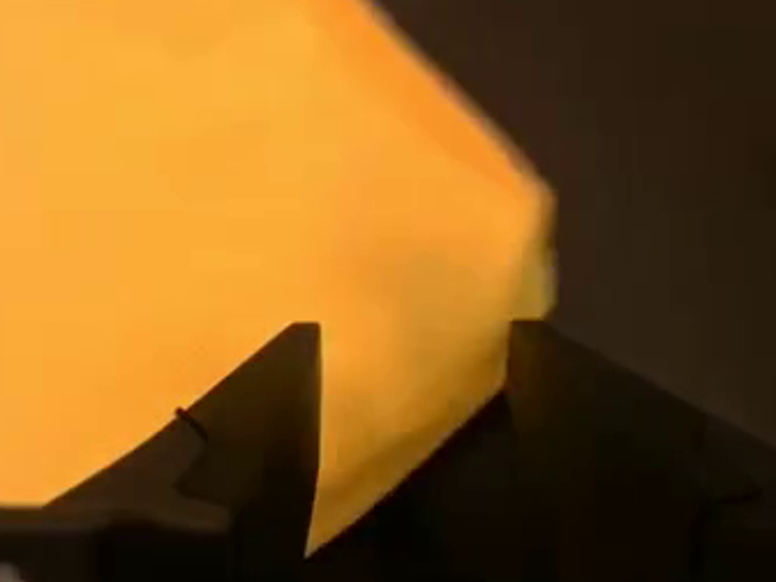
| the yellow towel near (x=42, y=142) vertical misalignment, end effector frame (millimetres; use signs: + is down) | -15 |
| end effector lateral offset to the yellow towel (millimetres; use signs: + is right) | -76 |
| end effector advance needed to reach the yellow towel (millimetres) | 65 |
